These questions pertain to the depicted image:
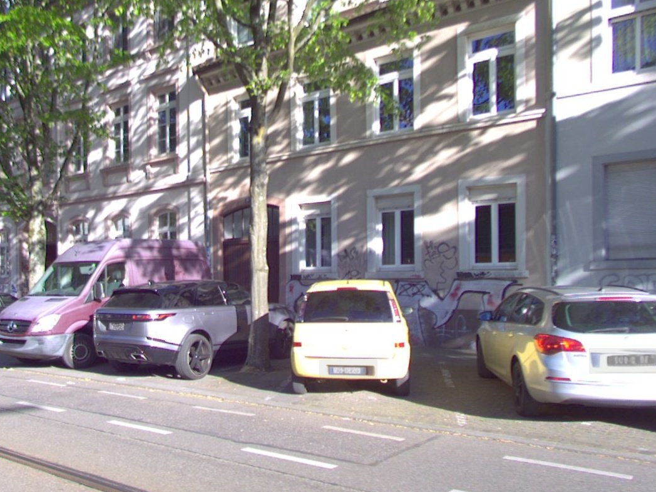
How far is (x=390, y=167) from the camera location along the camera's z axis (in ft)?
49.2

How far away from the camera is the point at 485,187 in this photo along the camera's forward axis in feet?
46.1

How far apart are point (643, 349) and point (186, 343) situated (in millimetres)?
6346

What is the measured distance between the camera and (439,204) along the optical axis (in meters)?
14.4

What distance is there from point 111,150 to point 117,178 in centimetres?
119

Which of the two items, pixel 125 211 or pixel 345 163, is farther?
pixel 125 211

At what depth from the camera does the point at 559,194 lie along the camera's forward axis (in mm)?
13148

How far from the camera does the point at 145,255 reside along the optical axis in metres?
13.1

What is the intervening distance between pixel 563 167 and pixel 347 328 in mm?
6697

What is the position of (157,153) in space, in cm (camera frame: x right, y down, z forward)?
(-541, -289, 1937)

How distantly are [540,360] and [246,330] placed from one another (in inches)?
232

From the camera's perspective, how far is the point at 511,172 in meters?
13.6

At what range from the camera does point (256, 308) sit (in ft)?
36.0

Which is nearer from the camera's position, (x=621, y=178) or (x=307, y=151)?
(x=621, y=178)

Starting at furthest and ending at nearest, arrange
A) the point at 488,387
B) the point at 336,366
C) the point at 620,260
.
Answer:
the point at 620,260 → the point at 488,387 → the point at 336,366

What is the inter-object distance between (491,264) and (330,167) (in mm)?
4482

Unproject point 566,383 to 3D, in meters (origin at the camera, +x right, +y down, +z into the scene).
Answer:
(2.43, 1.40, 6.94)

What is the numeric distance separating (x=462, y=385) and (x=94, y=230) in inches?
601

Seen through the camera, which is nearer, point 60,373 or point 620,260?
point 60,373

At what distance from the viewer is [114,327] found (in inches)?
391

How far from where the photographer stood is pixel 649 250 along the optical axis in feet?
41.1

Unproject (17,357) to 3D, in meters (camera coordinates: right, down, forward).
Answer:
(-7.01, 2.45, 13.16)

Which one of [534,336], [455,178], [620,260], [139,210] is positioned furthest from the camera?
[139,210]
